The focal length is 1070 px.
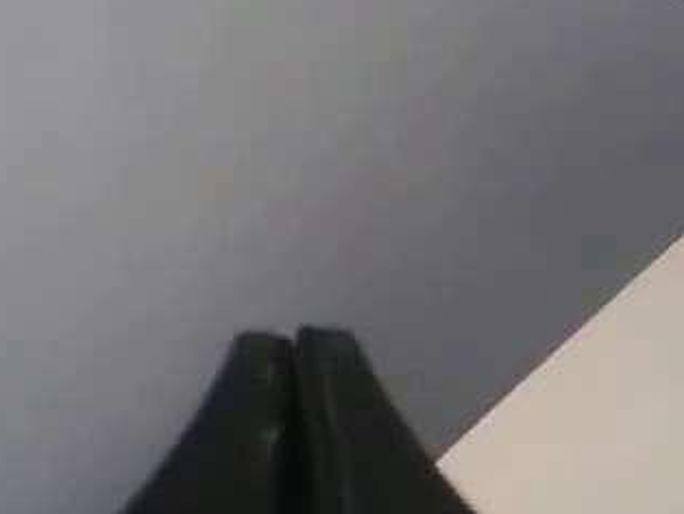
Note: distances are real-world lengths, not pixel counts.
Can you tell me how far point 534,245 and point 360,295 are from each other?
161 millimetres

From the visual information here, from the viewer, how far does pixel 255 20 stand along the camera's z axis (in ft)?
2.80

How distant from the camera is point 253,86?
2.827 feet

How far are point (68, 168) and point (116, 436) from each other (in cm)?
22.2

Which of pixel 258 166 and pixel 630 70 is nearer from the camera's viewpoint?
pixel 258 166

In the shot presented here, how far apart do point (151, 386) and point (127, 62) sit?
264 millimetres

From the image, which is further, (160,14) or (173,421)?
(173,421)

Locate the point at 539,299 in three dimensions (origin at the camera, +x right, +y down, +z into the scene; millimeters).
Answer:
(171, 36, 957)

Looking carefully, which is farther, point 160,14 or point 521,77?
point 521,77

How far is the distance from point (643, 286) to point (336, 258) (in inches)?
11.22

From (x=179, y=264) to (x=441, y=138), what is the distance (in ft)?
0.80

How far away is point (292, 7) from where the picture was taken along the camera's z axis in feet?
2.82

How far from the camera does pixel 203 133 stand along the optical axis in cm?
85.8

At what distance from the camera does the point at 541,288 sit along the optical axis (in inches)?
37.63

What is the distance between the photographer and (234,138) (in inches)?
34.05

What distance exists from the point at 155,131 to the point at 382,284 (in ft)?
0.76

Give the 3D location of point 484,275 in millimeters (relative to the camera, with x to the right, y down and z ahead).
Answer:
(123, 15, 942)

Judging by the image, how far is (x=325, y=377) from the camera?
0.10 m

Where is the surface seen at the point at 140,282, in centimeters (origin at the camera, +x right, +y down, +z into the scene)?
(-16.2, 2.0, 86.8)

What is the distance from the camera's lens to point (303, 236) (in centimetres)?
89.6

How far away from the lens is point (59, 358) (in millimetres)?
864
